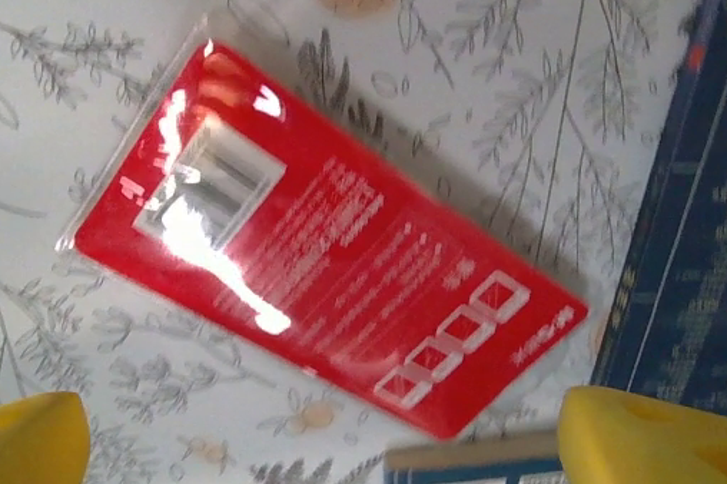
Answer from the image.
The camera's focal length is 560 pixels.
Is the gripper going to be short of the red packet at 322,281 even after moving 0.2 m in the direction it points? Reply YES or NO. NO
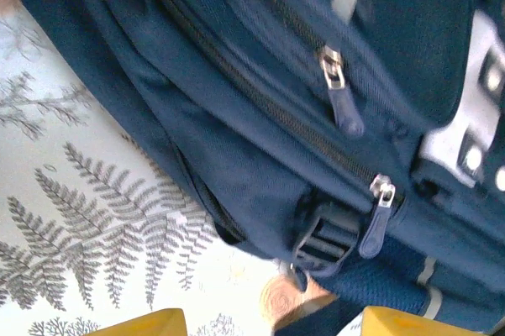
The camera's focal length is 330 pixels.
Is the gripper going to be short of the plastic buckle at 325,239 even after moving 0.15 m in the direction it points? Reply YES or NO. NO
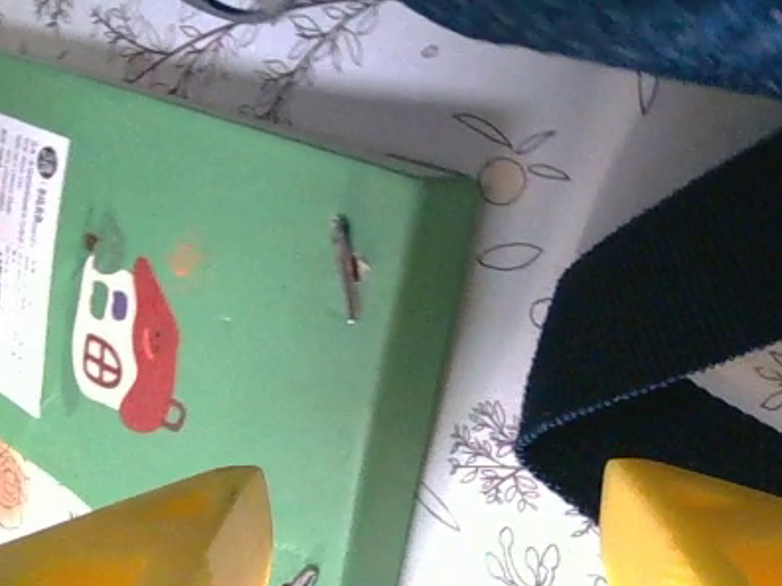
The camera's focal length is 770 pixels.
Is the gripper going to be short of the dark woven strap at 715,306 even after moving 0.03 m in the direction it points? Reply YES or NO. NO
